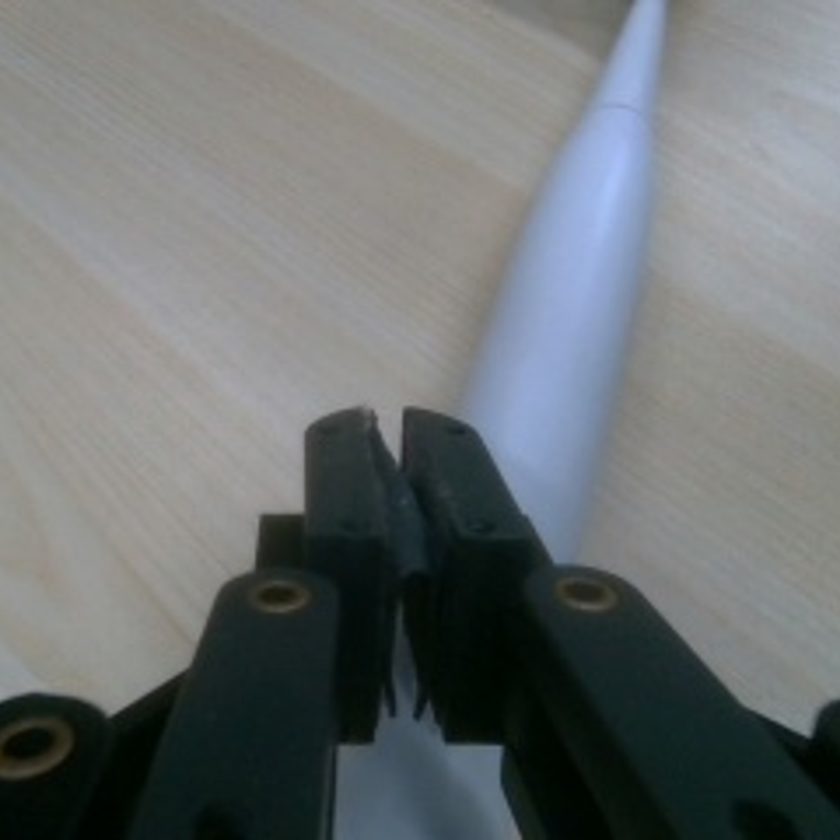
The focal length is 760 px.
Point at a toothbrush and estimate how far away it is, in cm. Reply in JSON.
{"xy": [544, 379], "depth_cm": 12.8}
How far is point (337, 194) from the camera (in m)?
0.175
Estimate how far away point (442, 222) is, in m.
0.170
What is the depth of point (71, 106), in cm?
19.5
